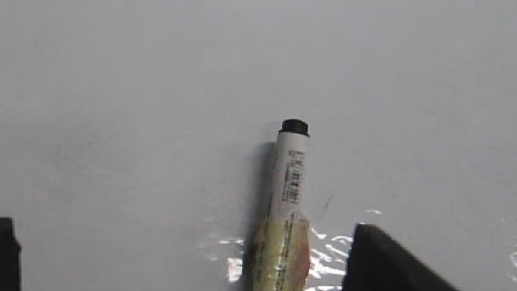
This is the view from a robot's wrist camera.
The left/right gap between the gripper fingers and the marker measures 5 cm right.
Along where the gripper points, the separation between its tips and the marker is 14 cm.
